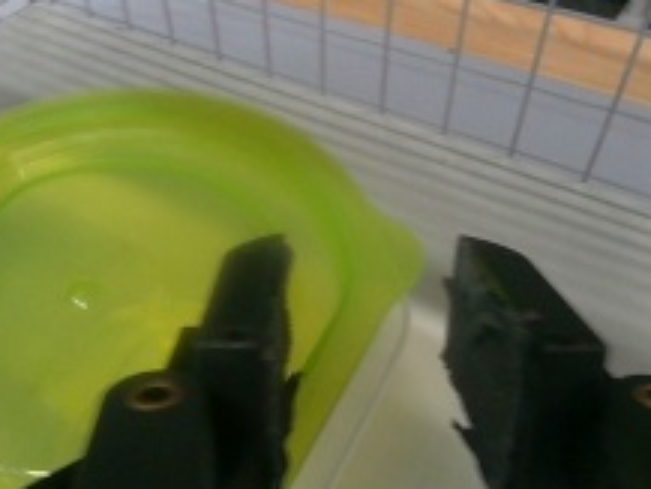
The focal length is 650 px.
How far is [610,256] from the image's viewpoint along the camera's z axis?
0.198 meters

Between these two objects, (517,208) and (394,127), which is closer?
(517,208)

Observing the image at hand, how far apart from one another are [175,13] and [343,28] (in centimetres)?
7.9

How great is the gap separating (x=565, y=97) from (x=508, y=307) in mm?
201

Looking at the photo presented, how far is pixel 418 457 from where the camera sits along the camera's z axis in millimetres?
156

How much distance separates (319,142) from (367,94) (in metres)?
0.035

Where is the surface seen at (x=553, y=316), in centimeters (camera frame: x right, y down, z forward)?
(2.8, 0.9, 8.0)

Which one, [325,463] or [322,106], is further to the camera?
[322,106]

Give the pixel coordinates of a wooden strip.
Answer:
(622, 46)

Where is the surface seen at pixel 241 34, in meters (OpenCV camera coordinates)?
(-0.038, -0.093, 0.291)

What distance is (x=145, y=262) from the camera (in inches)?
6.32

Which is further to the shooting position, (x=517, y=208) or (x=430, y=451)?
(x=517, y=208)

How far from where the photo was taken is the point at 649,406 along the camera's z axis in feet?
0.231

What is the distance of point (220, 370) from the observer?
7.0 centimetres

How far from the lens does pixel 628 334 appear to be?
179 millimetres

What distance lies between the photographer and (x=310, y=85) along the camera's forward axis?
260 millimetres

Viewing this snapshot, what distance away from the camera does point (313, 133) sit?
9.41 inches

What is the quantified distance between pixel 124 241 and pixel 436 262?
0.091 m
